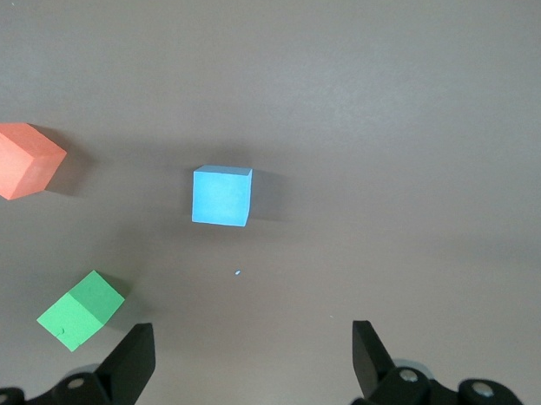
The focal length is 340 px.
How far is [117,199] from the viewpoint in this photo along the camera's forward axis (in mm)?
436

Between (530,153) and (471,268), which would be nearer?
(530,153)

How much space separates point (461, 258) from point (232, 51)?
0.395 m

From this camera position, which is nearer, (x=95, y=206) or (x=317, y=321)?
(x=95, y=206)

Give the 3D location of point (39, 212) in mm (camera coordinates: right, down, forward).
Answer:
(-304, 13, 443)

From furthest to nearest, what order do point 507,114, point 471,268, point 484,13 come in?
1. point 471,268
2. point 507,114
3. point 484,13

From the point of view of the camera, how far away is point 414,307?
46.3cm

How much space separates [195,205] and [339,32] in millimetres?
256

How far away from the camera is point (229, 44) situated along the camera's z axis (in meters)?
0.390

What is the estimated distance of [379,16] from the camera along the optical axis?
1.243 feet

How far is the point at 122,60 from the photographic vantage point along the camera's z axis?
397 millimetres

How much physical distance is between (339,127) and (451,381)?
413 mm

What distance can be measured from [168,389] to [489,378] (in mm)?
481

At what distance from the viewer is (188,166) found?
0.424 m

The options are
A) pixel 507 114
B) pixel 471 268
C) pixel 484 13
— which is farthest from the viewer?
pixel 471 268

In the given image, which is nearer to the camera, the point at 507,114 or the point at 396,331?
the point at 507,114

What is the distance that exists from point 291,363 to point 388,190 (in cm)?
28.7

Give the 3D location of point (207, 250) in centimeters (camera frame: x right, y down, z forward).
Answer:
(-8.3, 6.4, 45.0)

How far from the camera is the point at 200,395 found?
1.657 feet

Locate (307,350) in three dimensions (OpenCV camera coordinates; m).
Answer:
(0.054, 0.215, 0.483)

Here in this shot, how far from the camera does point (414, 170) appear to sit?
0.419 m

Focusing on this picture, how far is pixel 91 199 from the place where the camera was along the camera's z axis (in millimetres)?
437

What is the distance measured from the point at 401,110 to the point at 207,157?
24.4 centimetres
